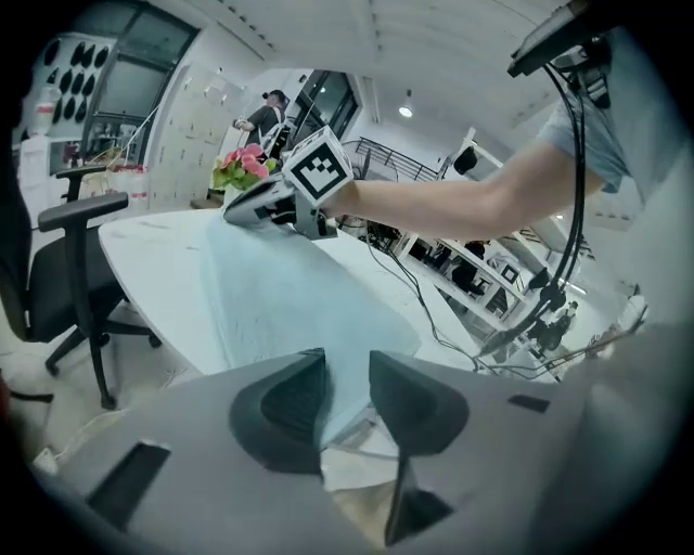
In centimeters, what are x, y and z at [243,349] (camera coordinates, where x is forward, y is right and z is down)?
(10.6, -7.8, 5.8)

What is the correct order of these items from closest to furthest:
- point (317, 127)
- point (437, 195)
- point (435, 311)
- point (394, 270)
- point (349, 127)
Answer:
point (437, 195)
point (435, 311)
point (394, 270)
point (317, 127)
point (349, 127)

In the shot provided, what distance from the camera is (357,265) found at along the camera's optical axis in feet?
1.372

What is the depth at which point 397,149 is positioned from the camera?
5.655 meters

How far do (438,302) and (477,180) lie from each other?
1949 millimetres

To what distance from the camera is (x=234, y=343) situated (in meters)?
0.106

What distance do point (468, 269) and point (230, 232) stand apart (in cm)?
331.9

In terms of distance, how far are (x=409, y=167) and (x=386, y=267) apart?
749.9cm

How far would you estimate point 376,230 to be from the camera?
2.888m

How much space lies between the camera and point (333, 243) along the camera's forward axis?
0.487 meters

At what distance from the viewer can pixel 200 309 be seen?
0.113 m

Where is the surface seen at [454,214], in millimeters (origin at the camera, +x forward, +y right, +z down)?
(196, 150, -83)

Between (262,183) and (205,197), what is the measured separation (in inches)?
110.05

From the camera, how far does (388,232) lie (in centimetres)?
285.4

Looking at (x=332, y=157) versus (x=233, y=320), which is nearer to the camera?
(x=233, y=320)

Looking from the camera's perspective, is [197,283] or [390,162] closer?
[197,283]

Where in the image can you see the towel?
(293, 292)

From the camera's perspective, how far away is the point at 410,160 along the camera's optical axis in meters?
5.869
